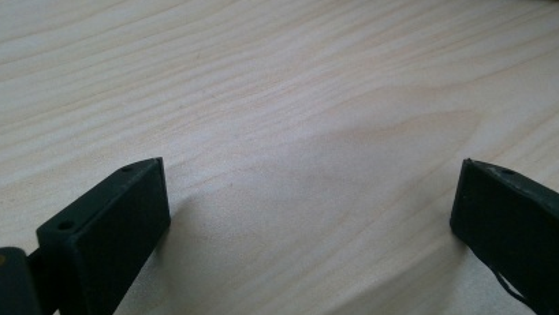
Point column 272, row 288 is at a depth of 92 mm.
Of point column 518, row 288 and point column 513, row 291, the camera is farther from point column 513, row 291.
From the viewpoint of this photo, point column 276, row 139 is 114 mm away.
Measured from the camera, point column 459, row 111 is 117 mm away.
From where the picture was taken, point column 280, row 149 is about 112 mm away.
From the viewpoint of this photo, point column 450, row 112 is 117 mm away.
